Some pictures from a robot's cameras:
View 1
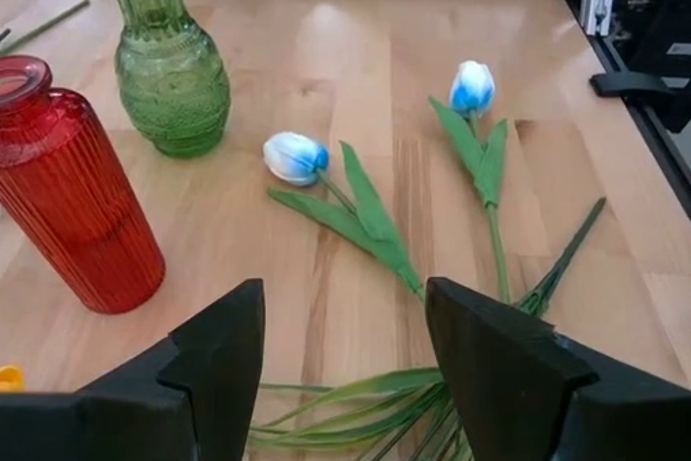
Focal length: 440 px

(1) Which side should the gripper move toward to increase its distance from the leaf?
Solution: left
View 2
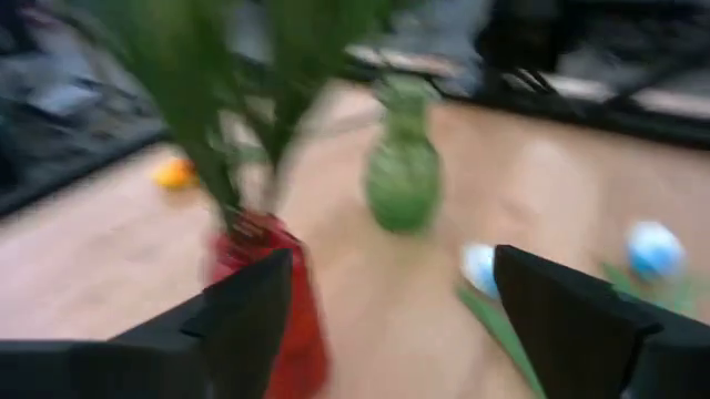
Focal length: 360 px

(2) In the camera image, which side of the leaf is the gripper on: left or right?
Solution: left
